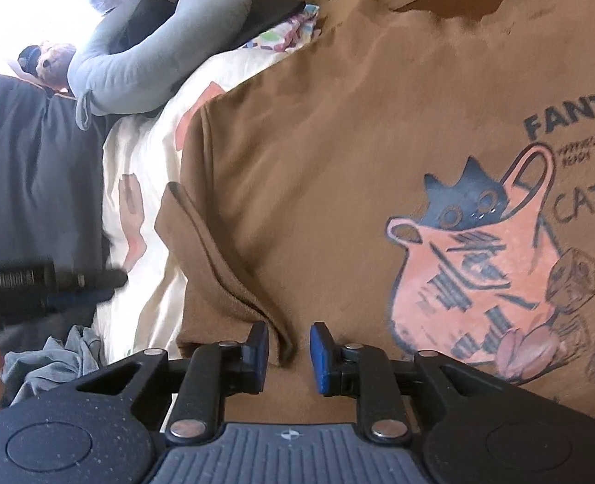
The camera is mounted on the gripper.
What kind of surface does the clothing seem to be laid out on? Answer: It seems to be laid out on a soft, pale patterned fabric, such as bedding, with cushions nearby.
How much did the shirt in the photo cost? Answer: The photo doesn't show a price, so I can't tell what it cost.
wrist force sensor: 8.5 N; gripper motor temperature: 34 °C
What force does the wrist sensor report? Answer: The wrist sensor reports a force of 8.5 N.
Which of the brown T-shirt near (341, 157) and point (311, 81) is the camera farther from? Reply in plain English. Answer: Seen from the camera, of the brown T-shirt near (341, 157) and point (311, 81) the further one is point (311, 81).
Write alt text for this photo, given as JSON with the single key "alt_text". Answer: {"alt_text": "A robot gripper's black fingers in front of a brown T-shirt printed with a cartoon cat in a pink bag, with one sleeve folded over."}
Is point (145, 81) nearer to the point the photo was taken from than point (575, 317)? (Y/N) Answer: N
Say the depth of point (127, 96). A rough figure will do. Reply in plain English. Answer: The range from the camera to point (127, 96) is 35 cm.
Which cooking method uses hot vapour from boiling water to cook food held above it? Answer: Steaming
